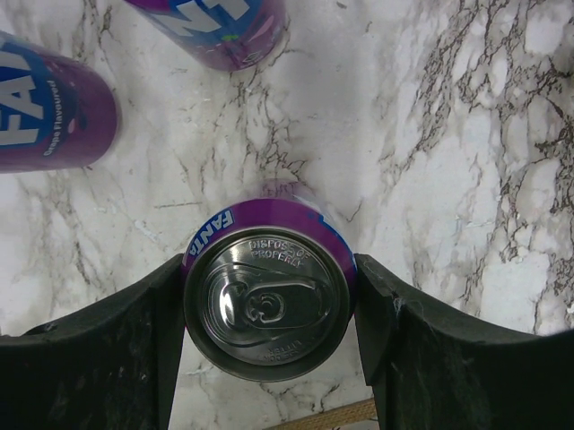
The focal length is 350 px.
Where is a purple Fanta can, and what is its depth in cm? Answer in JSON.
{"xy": [58, 109], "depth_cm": 16.2}
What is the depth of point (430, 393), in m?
0.070
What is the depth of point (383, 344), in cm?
9.8
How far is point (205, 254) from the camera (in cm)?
11.3
